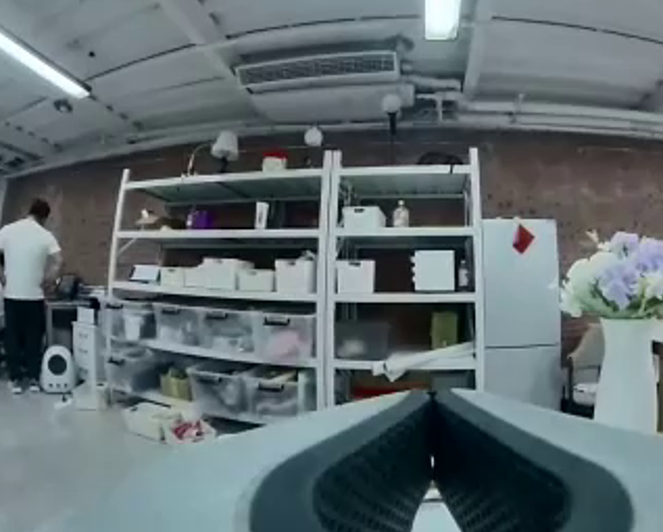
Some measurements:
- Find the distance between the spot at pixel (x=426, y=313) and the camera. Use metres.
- 2.389 m
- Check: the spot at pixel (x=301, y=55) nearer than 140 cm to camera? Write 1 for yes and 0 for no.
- 0
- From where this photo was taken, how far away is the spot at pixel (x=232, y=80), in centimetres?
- 242.1 cm
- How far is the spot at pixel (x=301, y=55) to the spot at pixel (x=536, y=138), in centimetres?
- 221.8 cm
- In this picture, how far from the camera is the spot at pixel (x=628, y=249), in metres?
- 0.304 m
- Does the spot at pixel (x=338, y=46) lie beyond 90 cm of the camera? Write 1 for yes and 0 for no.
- 1
